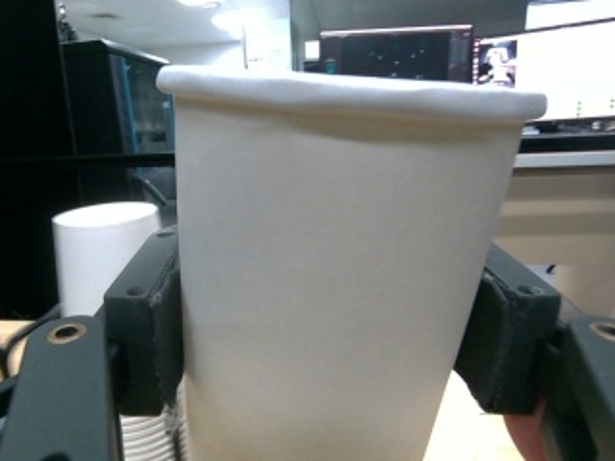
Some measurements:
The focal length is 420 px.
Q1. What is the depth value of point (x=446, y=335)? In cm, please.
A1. Point (x=446, y=335) sits about 7.2 cm away.

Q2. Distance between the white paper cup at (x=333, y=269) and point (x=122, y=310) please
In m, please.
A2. Estimated: 0.035 m.

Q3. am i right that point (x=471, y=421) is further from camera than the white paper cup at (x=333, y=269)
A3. Yes.

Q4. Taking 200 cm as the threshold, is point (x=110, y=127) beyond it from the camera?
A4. No.

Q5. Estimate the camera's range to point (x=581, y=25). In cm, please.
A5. The camera is 165.7 cm from point (x=581, y=25).

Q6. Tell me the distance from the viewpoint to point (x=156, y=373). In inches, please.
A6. Maybe 2.7 in.

